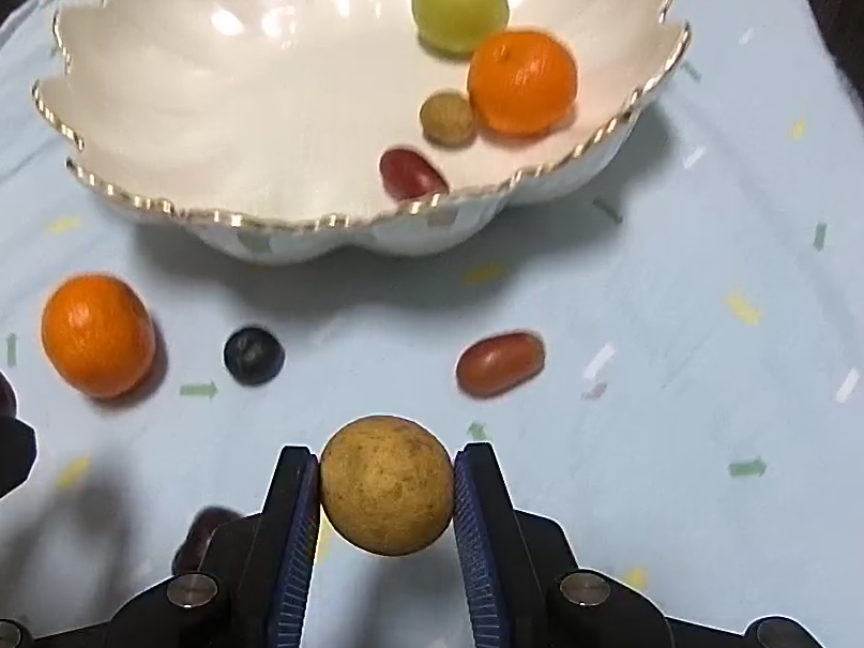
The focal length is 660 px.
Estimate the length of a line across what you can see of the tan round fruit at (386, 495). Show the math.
True size ≈ 2.6 cm
Endpoints: (386, 416), (386, 555)
Apparent size = 555 - 416 = 139 px
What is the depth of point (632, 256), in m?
0.24
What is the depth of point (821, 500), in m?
0.17
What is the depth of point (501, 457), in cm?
20.5
